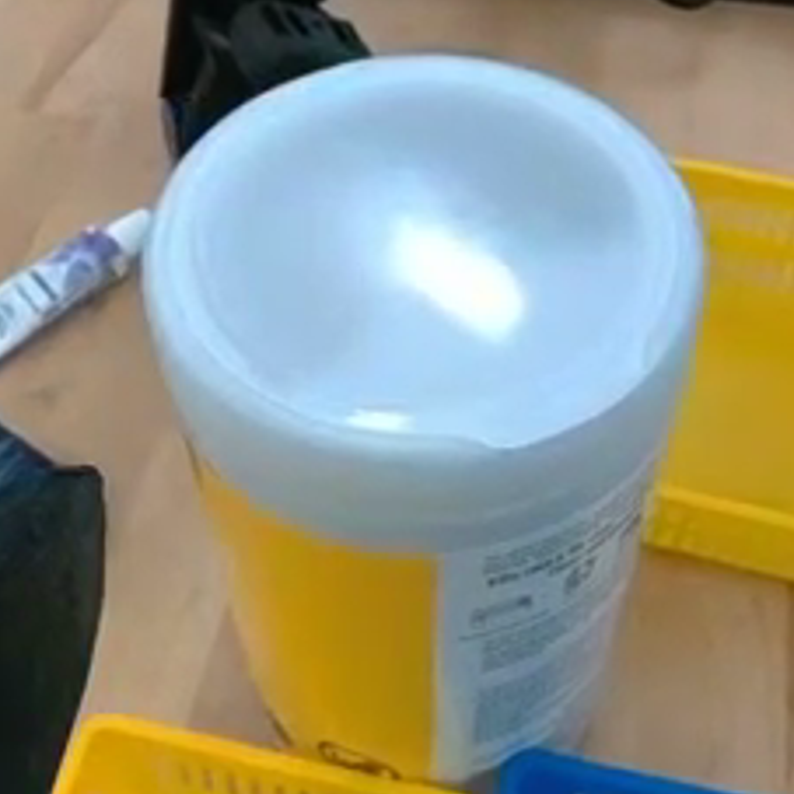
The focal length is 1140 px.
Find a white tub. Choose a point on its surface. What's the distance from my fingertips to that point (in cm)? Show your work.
Where the fingertips would meet: at (474, 490), depth: about 11.0 cm
White tub: at (431, 407), depth: about 18.7 cm
Forward = object depth - fingertip depth = 18.7 - 11.0 = 7.7 cm
Right of the fingertips: about 0.0 cm
Down from the fingertips: about 0.0 cm
Straight-line distance = sqrt(forward^2 + right^2 + down^2) = sqrt(7.7^2 + 0.0^2 + 0.0^2) = 7.7 cm
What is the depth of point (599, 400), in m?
0.186
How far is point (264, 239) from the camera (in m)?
0.213
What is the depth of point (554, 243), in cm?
20.9
